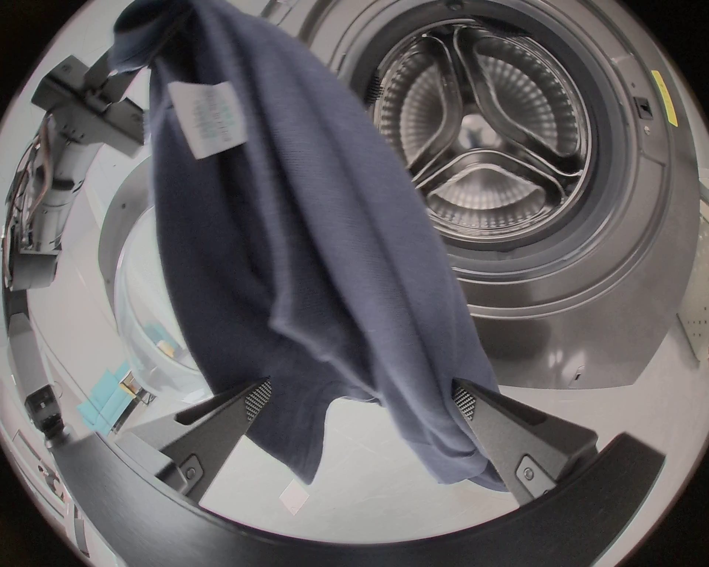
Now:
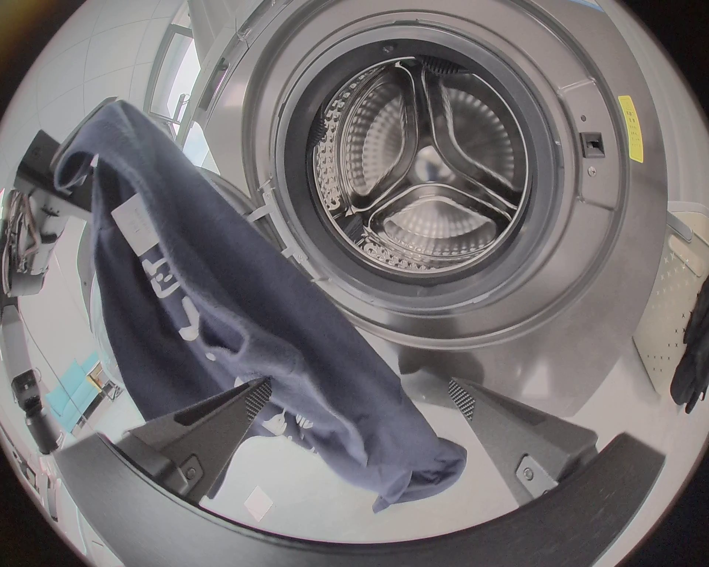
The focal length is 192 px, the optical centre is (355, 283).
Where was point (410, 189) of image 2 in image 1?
[458, 158]
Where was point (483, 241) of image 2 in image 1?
[530, 212]
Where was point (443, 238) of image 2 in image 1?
[491, 209]
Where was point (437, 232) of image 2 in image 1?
[484, 203]
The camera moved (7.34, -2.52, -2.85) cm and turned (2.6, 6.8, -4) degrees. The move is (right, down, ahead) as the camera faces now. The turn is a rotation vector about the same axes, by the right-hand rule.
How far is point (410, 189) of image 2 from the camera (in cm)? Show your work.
Same point in image 1: (458, 158)
Lens distortion: too large to triangulate
Depth ≈ 42.5 cm
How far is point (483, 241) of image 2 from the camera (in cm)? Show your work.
Same point in image 1: (530, 212)
Lens distortion: too large to triangulate
Depth ≈ 40.1 cm
